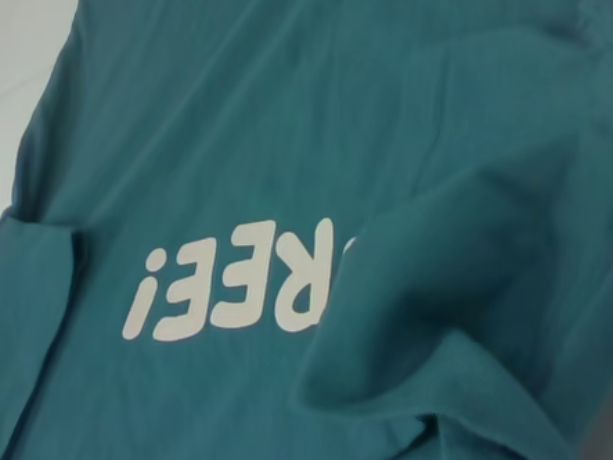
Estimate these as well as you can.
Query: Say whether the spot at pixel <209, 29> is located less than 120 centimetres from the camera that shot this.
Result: yes
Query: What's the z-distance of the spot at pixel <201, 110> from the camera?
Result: 47.0 centimetres
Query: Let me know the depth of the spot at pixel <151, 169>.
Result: 48.1 centimetres
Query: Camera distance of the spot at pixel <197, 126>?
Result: 46.7 centimetres
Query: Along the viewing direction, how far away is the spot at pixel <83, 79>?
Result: 60.4 centimetres
